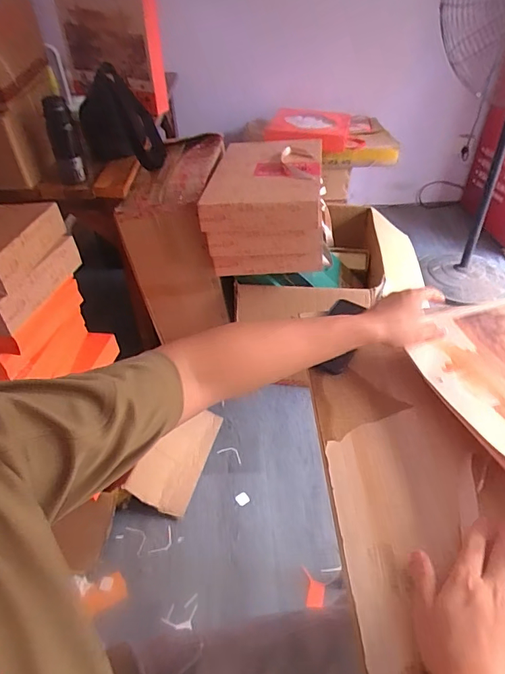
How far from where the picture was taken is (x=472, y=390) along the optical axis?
1.968 feet

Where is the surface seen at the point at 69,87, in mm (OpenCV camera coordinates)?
(-685, -932, 1691)

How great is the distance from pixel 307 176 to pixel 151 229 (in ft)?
1.564

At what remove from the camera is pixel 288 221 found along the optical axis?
1.190 meters

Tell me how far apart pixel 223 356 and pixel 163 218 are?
85.9 centimetres

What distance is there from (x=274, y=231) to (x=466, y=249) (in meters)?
1.391

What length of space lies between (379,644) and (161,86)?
179.2cm

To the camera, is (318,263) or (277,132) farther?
(277,132)

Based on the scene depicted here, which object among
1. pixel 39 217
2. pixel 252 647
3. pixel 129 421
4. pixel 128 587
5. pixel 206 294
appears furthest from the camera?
pixel 206 294

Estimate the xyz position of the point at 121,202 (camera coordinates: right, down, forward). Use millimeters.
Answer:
(-356, -365, 1228)

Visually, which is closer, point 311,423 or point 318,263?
point 318,263

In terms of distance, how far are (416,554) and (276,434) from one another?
1.086 metres

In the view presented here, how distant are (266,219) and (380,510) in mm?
849

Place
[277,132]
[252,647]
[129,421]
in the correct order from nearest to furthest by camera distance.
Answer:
1. [129,421]
2. [252,647]
3. [277,132]

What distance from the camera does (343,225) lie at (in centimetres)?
174.5

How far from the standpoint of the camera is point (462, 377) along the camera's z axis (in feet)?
2.030

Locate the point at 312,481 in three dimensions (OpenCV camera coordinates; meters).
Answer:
(0.184, 0.446, 1.395)

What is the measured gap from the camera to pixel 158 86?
1646 millimetres

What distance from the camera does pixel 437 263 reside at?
2.300 m

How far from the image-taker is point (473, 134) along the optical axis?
243.5cm

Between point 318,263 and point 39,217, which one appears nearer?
point 39,217

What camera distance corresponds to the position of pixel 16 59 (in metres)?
1.254

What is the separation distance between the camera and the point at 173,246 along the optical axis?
1.331 meters
